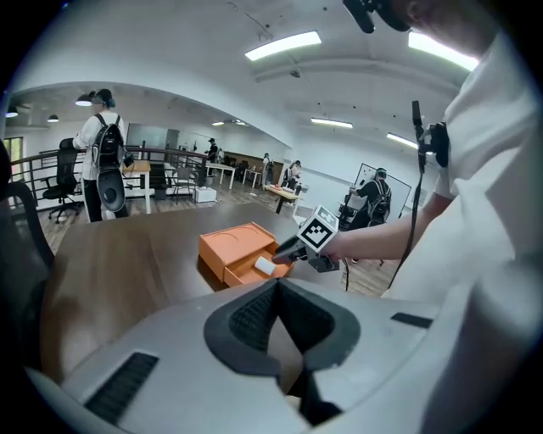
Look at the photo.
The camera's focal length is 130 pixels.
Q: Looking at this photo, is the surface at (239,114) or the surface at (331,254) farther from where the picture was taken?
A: surface at (239,114)
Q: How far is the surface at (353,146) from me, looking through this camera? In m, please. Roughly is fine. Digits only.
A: 3.7
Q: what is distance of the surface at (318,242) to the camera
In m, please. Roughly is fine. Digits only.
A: 0.3
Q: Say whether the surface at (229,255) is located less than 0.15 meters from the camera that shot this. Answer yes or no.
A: no
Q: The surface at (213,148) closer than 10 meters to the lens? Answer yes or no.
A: yes
